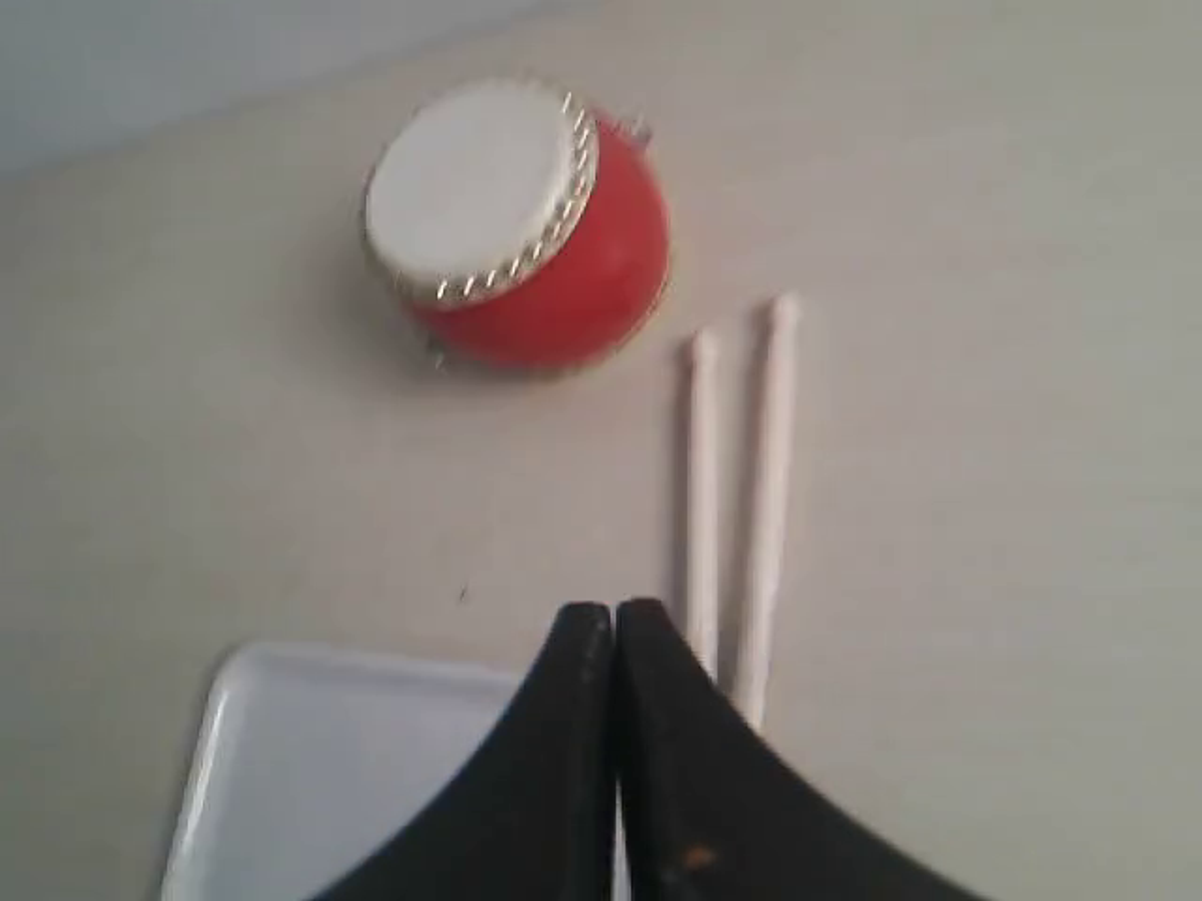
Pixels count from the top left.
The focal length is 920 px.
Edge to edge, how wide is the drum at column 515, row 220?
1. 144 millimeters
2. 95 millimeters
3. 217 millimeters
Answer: 1.
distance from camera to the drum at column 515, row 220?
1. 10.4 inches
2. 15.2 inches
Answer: 2.
